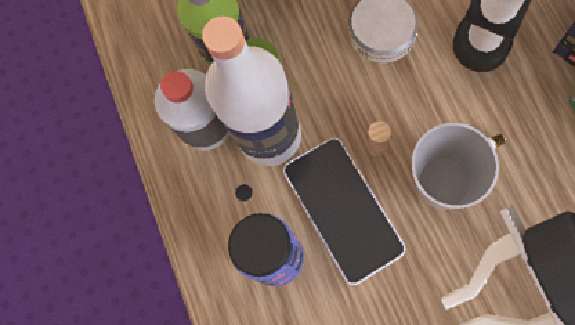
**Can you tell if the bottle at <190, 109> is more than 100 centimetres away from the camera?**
No

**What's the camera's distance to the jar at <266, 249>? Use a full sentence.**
From the viewpoint of this photo, the jar at <266, 249> is 63.3 centimetres away.

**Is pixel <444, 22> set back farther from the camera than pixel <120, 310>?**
No

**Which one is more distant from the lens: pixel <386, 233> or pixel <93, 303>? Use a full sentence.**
From the camera's viewpoint, the farther of pixel <386, 233> and pixel <93, 303> is pixel <93, 303>.

